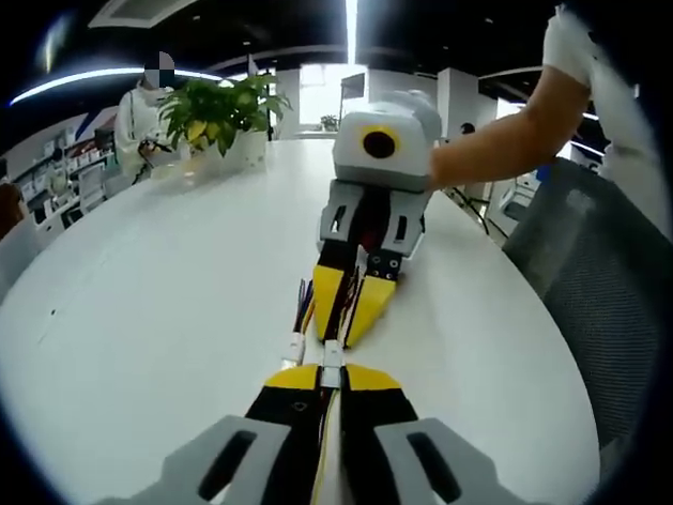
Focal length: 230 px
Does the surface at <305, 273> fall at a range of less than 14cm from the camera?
Nope
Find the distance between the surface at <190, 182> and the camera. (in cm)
About 51.9cm
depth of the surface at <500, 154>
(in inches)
About 8.3in
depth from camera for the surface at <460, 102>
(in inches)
About 138.3in
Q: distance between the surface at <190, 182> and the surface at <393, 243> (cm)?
About 61.0cm
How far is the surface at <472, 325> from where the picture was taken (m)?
About 0.147m
